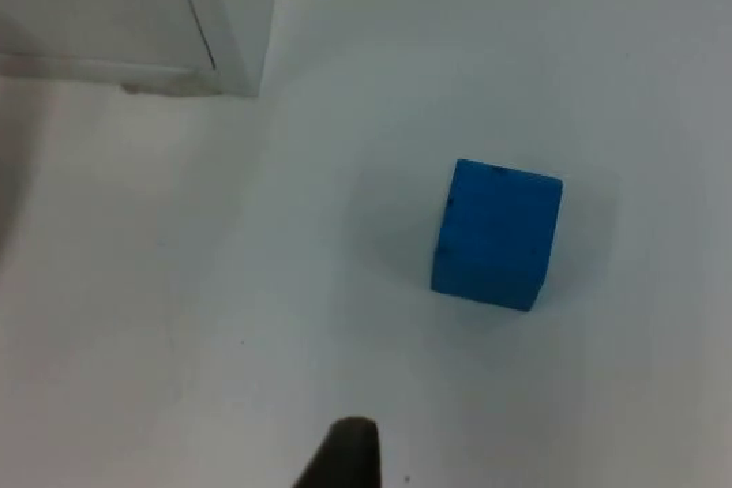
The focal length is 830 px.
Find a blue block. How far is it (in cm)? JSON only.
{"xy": [499, 235], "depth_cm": 36.6}
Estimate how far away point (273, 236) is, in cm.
42.0
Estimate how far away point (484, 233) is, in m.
0.37
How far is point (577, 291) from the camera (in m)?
0.41
